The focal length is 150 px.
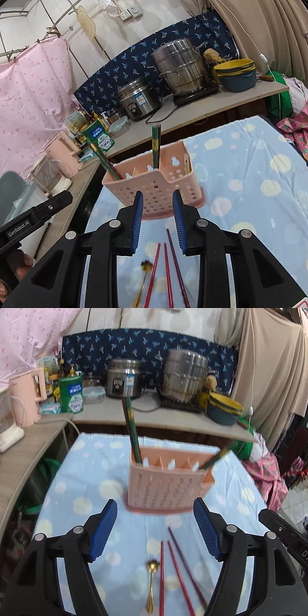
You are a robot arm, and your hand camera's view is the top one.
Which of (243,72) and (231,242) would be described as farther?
(243,72)

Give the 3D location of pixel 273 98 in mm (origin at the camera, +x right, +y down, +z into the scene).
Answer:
(684, -331, 595)

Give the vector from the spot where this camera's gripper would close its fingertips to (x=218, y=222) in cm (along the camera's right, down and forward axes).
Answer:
(12.4, 9.6, 12.2)

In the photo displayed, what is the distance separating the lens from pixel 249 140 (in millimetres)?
382

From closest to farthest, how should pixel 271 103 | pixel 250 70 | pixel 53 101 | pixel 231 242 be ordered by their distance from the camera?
pixel 231 242, pixel 250 70, pixel 271 103, pixel 53 101

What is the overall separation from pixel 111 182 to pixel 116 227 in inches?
8.67

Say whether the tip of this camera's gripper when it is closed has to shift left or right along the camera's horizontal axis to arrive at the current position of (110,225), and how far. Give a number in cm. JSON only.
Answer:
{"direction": "left", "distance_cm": 2.8}

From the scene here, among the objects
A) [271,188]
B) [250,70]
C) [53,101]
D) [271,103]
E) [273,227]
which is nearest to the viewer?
[273,227]

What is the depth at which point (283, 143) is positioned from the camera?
11.53 inches

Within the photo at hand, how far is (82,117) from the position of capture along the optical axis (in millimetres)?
1256

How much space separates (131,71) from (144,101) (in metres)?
0.368

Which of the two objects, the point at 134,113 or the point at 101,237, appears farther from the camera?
the point at 134,113

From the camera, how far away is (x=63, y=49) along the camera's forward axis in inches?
36.81

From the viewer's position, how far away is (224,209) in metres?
0.265

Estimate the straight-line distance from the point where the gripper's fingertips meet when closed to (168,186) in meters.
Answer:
0.148

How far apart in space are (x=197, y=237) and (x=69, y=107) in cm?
141.7

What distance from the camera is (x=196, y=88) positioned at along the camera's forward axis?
29.60 inches

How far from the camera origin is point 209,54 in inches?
27.82

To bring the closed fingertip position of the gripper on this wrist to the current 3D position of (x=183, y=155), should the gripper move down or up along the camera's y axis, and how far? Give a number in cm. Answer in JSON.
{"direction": "up", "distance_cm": 3.9}

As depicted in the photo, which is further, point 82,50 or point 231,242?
point 82,50

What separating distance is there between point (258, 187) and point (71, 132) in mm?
1316

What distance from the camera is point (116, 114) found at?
1.135 m

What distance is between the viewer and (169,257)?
0.243 meters

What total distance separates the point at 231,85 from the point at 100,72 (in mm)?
1016

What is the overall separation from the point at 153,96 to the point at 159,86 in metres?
0.229

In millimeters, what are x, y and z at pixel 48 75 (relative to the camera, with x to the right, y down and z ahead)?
(-882, -665, 864)

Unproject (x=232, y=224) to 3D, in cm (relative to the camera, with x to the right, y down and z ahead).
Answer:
(15.1, 13.5, 23.1)
